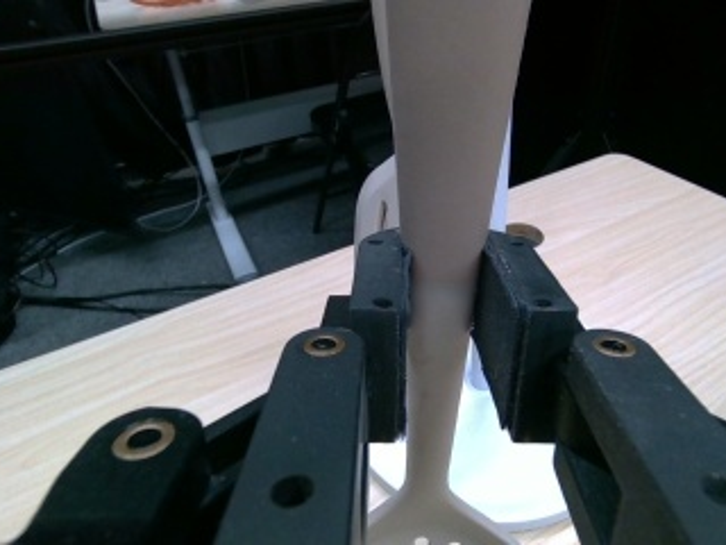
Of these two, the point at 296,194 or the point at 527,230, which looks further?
the point at 296,194

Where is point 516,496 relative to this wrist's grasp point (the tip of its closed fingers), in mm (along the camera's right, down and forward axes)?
(72, 129, 179)

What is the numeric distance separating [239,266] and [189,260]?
21.4cm

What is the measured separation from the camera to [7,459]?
1.182 feet

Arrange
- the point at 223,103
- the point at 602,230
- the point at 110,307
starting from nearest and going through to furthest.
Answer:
the point at 602,230 < the point at 110,307 < the point at 223,103

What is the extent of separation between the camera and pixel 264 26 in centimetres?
95.9

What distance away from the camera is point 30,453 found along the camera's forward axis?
363 millimetres

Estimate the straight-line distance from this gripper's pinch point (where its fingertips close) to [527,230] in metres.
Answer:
0.449

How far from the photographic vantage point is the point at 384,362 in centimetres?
8.1

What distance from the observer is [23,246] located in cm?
170.4

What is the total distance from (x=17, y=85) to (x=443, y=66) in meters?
1.663

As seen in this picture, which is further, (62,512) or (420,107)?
(420,107)

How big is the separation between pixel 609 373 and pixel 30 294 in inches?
70.29

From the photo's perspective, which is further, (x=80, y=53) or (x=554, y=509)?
(x=80, y=53)

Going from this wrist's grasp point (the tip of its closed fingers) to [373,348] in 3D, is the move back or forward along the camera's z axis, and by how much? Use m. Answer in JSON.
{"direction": "back", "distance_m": 0.031}

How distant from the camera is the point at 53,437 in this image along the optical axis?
371 mm

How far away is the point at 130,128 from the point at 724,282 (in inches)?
76.03

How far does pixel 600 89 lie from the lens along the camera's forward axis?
1366 mm

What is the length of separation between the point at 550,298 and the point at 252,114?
1667 mm

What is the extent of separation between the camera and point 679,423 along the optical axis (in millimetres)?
57

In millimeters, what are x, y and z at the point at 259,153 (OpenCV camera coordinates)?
(-423, -495, 2081)

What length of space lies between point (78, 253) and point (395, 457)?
66.87 inches

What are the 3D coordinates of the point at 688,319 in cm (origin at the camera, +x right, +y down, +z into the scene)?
(28.4, 4.1, 40.3)

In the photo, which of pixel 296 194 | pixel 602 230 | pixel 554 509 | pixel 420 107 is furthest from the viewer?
pixel 296 194

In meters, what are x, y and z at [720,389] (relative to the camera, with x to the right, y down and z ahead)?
(0.268, 0.088, 0.345)

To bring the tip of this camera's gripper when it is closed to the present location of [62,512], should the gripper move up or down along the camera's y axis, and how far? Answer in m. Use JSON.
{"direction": "down", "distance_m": 0.018}

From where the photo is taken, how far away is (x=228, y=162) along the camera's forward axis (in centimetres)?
195.1
